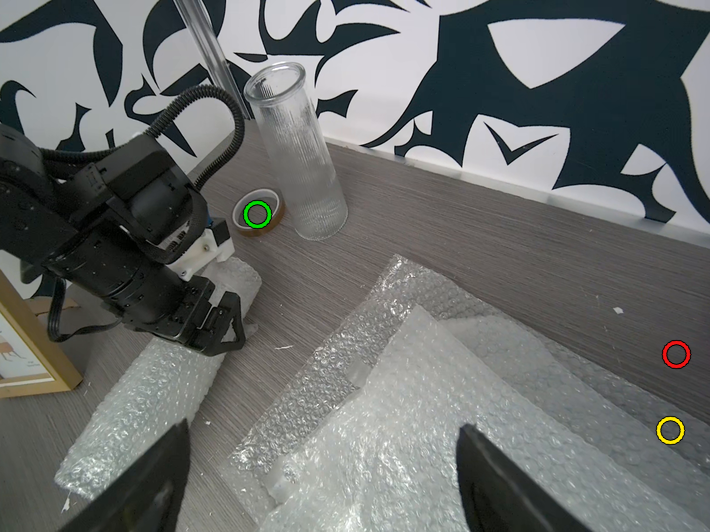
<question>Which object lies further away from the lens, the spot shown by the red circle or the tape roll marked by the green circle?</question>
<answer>The tape roll marked by the green circle</answer>
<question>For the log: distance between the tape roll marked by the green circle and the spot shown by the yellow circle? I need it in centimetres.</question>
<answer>52.7 centimeters</answer>
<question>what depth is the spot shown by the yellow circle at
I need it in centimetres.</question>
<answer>27.0 centimeters</answer>
